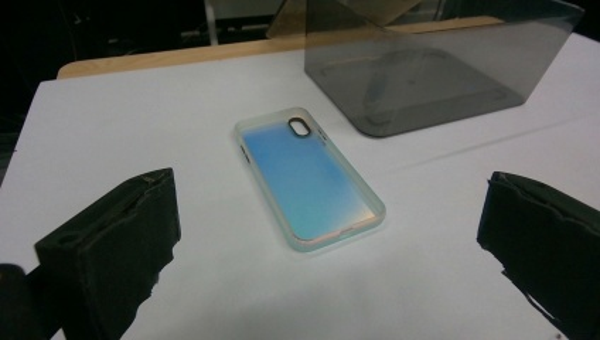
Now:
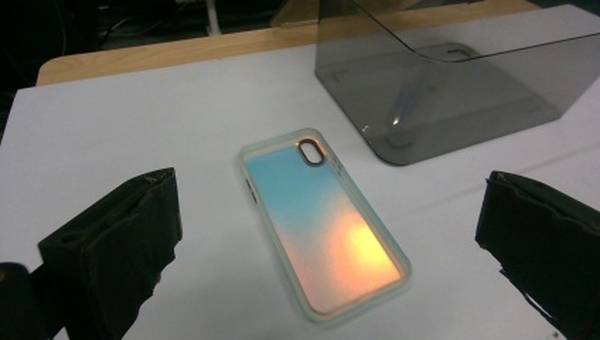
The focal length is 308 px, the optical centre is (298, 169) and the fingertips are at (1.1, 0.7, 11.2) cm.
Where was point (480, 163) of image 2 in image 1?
[452, 136]
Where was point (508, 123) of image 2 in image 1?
[476, 104]
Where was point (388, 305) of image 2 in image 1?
[365, 240]
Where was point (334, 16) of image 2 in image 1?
[322, 29]
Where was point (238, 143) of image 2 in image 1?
[234, 120]
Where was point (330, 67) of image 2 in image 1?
[318, 65]
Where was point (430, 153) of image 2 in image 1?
[407, 128]
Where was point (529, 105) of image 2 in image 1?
[497, 94]
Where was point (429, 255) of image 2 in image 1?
[402, 202]
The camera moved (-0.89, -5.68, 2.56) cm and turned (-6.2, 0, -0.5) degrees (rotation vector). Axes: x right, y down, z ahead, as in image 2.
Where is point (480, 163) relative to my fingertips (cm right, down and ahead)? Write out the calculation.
Match in image 1: (452, 136)
Lens distortion: small
Without the rotation = (452, 136) rotated by (6.2, 0, 0.5) degrees = (455, 103)
Parallax in y = 103 - 163 = -60 px
Pixels from centre = 103 - 169 = -66 px
Depth = (focal length * move down - pixels from centre * move ahead) / parallax = (308 * (-5.68) - (-66) * 2.56) / (-60) = (-1749.44 - (-168.96)) / (-60) = -1580.48 / (-60) = 26.3 cm
Right of the camera ≈ 15.7 cm
Down from the camera ≈ -0.5 cm
Offset = (right, down, depth) - fingertips = (15.7, -0.5, 26.3) - (1.1, 0.7, 11.2) = (14.6, -1.2, 15.1) cm
Between the fingers? no
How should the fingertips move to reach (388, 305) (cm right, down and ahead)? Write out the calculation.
Match in image 1: (365, 240)
Lens distortion: small
Without the rotation = (365, 240) rotated by (6.2, 0, 0.5) degrees = (363, 206)
Parallax in y = 206 - 305 = -99 px
Pixels from centre = 206 - 169 = 37 px
Depth = (focal length * move down - pixels from centre * move ahead) / parallax = (308 * (-5.68) - 37 * 2.56) / (-99) = (-1749.44 - 94.72) / (-99) = -1844.16 / (-99) = 18.6 cm
Right of the camera = (x - centre x) * depth / focal length = (388 - 298) * 18.6 / 308 = 5.4 cm
Down from the camera = (y - centre y) * depth / focal length = (305 - 169) * 18.6 / 308 = 8.2 cm
Offset = (right, down, depth) - fingertips = (5.4, 8.2, 18.6) - (1.1, 0.7, 11.2) = (4.3, 7.5, 7.4) cm
Between the fingers? no
